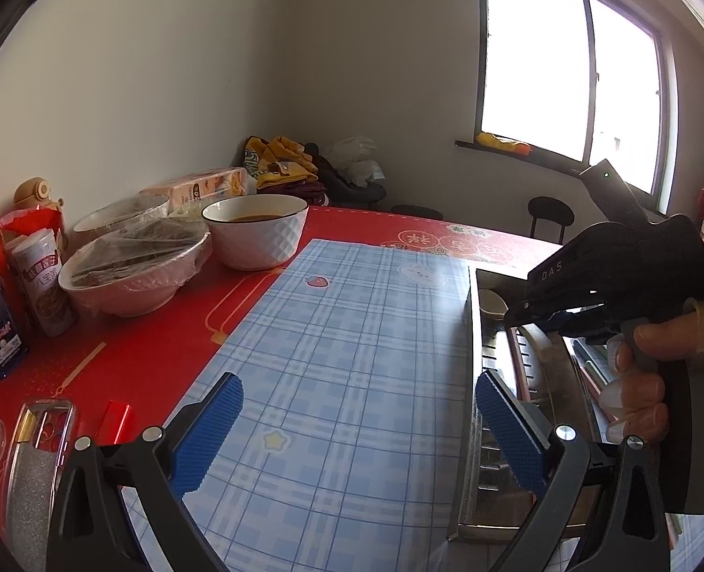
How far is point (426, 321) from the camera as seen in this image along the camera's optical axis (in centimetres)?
28.3

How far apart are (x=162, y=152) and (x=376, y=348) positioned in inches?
26.50

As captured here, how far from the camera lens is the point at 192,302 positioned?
289mm

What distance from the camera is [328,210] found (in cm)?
62.1

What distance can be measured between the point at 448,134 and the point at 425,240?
89.9 centimetres

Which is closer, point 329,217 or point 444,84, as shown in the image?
point 329,217

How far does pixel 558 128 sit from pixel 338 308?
5.131 ft

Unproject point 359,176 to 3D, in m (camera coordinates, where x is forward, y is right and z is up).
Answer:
(1.042, 0.026, 0.416)

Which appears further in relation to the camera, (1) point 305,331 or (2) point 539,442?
(1) point 305,331

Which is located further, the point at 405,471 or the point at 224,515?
the point at 405,471

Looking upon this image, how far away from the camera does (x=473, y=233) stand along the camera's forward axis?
0.557 m

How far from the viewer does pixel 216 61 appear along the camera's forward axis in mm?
589

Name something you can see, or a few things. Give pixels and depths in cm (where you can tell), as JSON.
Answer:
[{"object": "film-covered bowl", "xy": [134, 269]}, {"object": "red tablecloth", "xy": [162, 334], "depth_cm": 23.7}]

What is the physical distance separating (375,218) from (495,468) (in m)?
0.516

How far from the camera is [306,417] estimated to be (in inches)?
7.08

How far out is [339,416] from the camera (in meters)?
0.183

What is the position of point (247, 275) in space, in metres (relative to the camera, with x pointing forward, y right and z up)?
(0.350, -0.131, 0.013)

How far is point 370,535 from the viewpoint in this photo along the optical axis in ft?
0.360
